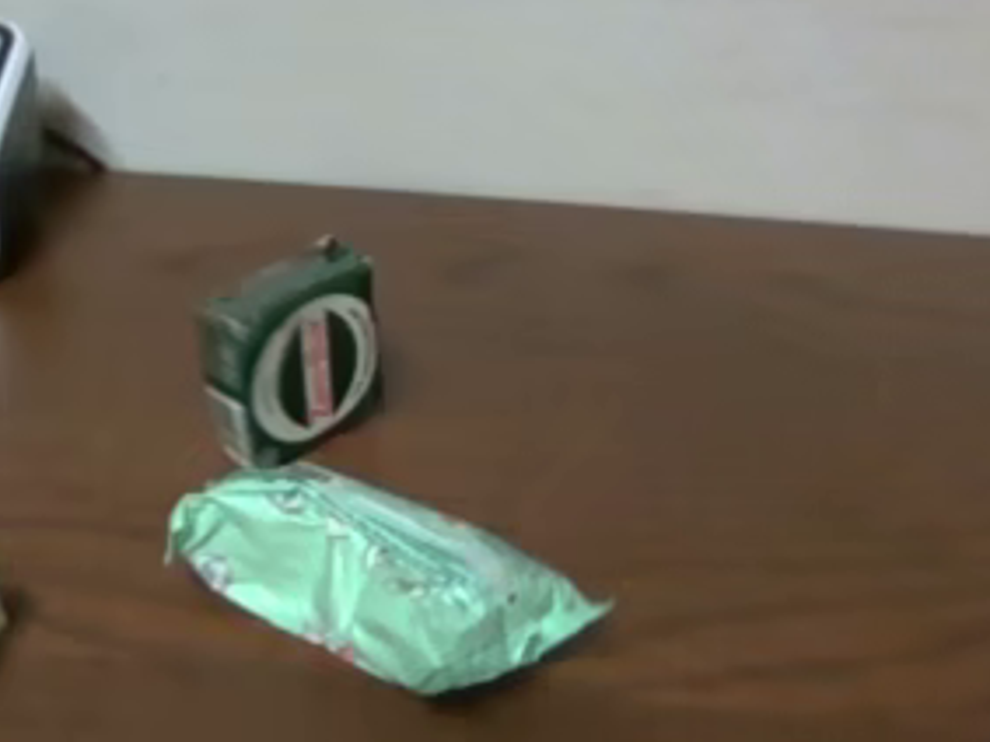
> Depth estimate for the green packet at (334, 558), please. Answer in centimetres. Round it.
31cm
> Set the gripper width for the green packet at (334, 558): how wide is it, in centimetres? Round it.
5cm
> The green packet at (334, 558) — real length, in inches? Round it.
4in
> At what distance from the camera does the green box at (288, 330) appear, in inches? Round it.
15in
